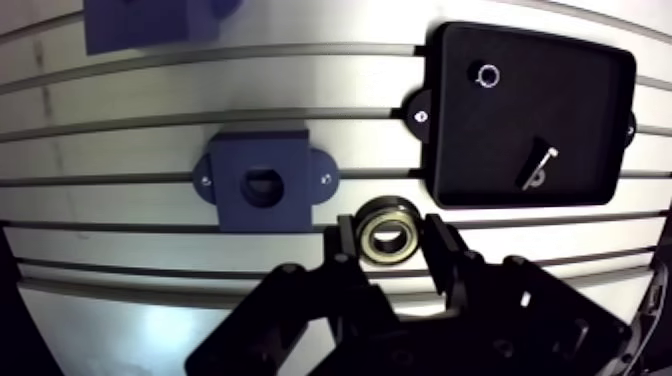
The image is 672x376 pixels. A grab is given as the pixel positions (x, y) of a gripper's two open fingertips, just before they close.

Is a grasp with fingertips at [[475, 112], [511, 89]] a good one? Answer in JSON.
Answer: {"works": false, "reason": "misses"}

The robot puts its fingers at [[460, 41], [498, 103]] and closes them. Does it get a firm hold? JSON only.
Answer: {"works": true}

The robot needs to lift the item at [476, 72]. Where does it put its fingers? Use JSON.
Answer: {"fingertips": [[473, 98], [486, 48]]}

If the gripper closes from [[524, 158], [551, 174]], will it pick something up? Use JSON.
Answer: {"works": true}

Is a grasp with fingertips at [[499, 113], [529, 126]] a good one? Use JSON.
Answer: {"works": false, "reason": "misses"}

